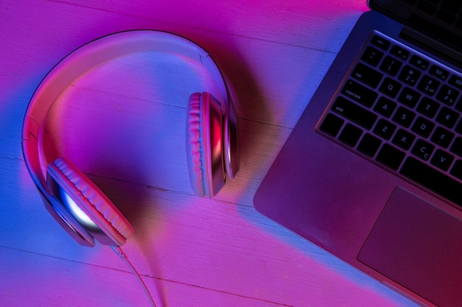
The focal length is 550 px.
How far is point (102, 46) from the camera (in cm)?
49.6
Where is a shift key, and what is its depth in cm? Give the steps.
Pixel: (354, 113)
Edge pixels: (333, 102), (373, 123)
Span in the image = √((373 - 333)² + (123 - 102)²) = 45 px
Real span ≈ 4.1 cm
Distance from the camera = focal length · real span / span in the image = 550 · 4.1 / 45 = 50.1 cm
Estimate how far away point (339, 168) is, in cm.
49.6
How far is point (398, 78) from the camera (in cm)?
49.7
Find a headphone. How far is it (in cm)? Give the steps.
Pixel: (85, 193)
Edge pixels: (38, 189), (223, 80)
Span in the image = √((223 - 38)² + (189 - 80)²) = 215 px
Real span ≈ 18.0 cm
Distance from the camera = focal length · real span / span in the image = 550 · 18.0 / 215 = 46.0 cm
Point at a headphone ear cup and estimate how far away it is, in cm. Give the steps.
Pixel: (205, 144)
Edge pixels: (202, 93), (207, 196)
Span in the image = √((207 - 202)² + (196 - 93)²) = 103 px
Real span ≈ 8.4 cm
Distance from the camera = focal length · real span / span in the image = 550 · 8.4 / 103 = 44.9 cm
